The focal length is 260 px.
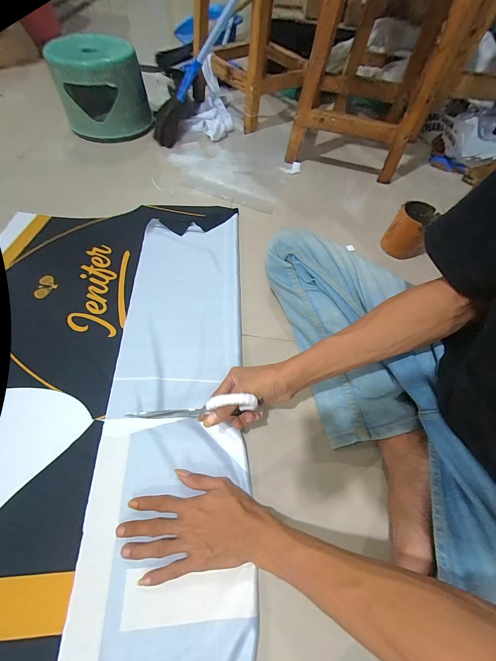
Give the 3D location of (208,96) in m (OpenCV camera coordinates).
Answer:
(-0.141, -0.846, 0.939)

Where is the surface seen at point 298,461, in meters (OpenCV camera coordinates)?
(0.075, 0.197, 0.389)

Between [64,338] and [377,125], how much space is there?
2.951 ft

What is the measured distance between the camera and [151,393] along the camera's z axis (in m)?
0.425

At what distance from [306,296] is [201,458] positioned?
303 mm

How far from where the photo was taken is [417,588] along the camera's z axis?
0.636 feet

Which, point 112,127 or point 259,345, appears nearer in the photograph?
point 259,345

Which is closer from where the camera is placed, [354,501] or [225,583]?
[225,583]

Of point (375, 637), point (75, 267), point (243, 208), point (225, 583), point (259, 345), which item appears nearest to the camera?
point (375, 637)

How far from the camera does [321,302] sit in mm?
435

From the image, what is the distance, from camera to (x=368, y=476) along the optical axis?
0.387 m

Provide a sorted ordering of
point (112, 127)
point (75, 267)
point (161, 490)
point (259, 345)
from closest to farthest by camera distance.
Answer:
1. point (161, 490)
2. point (259, 345)
3. point (75, 267)
4. point (112, 127)

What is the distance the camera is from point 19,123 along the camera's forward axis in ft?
2.616

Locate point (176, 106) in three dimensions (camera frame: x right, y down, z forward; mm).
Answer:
(-252, -790, 916)

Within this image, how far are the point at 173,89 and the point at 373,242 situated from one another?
1111 mm

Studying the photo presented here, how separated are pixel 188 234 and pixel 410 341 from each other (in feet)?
1.681

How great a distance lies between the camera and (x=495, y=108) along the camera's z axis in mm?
998

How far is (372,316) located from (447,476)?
213 millimetres

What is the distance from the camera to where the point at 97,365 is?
44.9 centimetres

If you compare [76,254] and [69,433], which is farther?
[76,254]

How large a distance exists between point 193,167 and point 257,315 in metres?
0.553

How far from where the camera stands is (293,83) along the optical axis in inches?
37.83

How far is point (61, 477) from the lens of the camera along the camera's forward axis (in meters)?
0.369
